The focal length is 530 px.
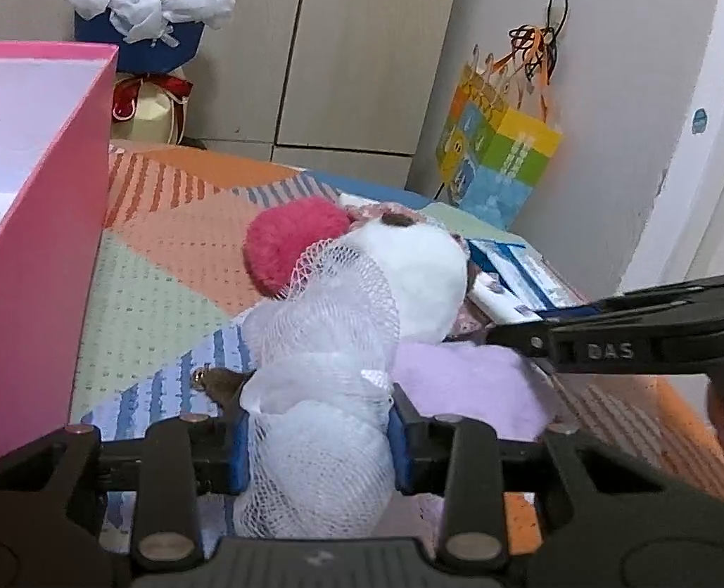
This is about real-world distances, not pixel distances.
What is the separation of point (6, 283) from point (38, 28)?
3.030 feet

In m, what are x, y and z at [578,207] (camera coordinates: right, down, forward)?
(0.339, -0.131, 0.761)

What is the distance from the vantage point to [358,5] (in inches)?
37.41

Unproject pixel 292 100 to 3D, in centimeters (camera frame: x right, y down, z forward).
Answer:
(-13.8, -39.4, 101.3)

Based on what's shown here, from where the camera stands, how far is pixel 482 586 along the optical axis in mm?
54

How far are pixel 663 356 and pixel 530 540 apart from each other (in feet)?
0.296

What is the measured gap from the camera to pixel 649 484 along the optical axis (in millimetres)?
73

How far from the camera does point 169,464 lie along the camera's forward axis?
0.268ft

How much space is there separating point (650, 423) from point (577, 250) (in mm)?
525

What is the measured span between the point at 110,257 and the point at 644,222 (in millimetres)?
654

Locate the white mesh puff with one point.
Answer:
[324, 400]

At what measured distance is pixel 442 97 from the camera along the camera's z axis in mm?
1121

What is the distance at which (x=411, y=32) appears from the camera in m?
1.029

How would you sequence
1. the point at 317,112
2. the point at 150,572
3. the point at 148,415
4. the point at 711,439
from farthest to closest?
1. the point at 317,112
2. the point at 711,439
3. the point at 148,415
4. the point at 150,572

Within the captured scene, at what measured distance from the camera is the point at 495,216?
0.829 m

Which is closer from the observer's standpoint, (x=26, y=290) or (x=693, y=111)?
(x=26, y=290)

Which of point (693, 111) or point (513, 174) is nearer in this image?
point (693, 111)

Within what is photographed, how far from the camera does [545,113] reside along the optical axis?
30.70 inches
